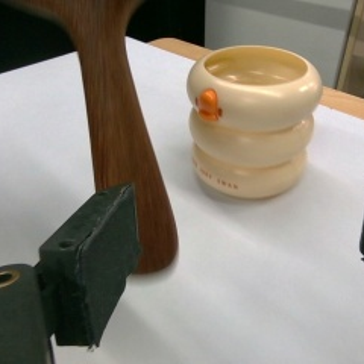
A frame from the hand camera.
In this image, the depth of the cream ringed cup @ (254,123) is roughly 23 centimeters.
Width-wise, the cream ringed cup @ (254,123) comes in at 10 centimeters.
